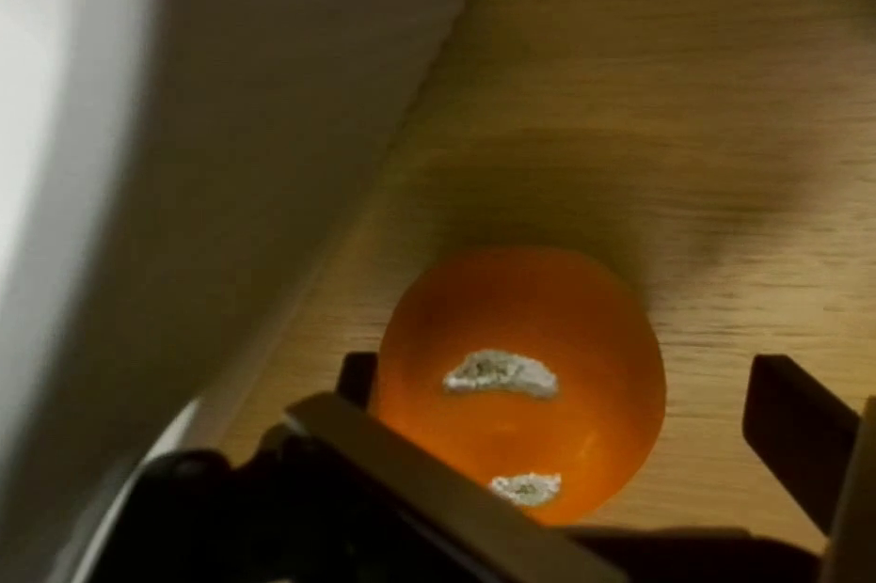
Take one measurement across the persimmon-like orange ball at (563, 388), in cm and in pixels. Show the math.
True size ≈ 7.1 cm
Opposite edges: (406, 291), (653, 444)
Size in pixels = √((653 - 406)² + (444 - 291)²) = 291 px
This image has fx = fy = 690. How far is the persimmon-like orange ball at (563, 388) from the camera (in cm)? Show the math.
Depth = focal length · true size / size in pixels = 690 · 7.1 / 291 = 16.8 cm
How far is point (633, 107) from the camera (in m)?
0.181
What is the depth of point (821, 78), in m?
0.168
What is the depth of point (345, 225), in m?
0.215
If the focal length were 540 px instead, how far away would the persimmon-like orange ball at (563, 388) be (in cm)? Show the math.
Depth = focal length · true size / size in pixels = 540 · 7.1 / 291 = 13.2 cm
